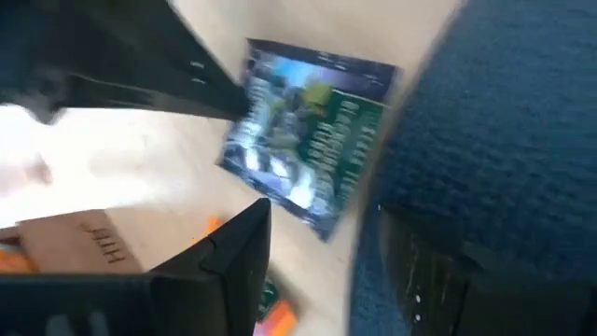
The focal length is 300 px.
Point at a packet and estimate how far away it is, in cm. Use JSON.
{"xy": [297, 146], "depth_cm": 13.1}
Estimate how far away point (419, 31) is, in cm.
10.3
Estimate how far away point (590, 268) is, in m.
0.082
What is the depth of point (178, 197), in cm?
17.5
